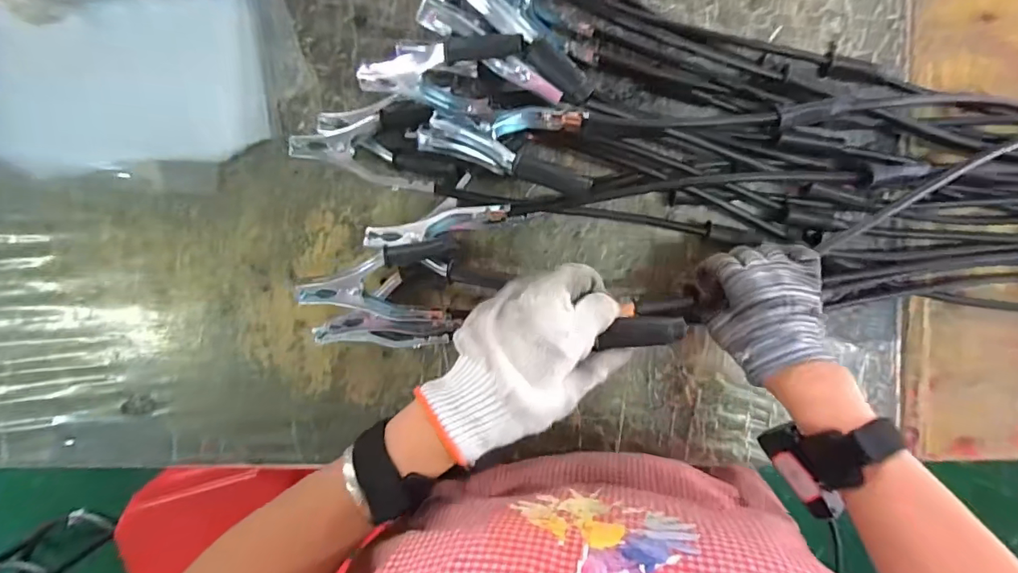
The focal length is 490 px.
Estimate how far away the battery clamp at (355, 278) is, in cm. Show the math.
Edge pixels: (295, 297), (456, 242)
Physical span ~ 14.8 cm
Span in pixels = sqrt((456 - 295)**2 + (297 - 242)**2) = 170 px
Distance from the camera = focal length * physical span / span in pixels = 490 * 14.8 / 170 = 42.7 cm
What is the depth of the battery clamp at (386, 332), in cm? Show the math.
Edge pixels: (315, 327), (452, 336)
Physical span ~ 13.1 cm
Span in pixels = sqrt((452 - 315)**2 + (336 - 327)**2) = 137 px
Distance from the camera = focal length * physical span / span in pixels = 490 * 13.1 / 137 = 46.9 cm
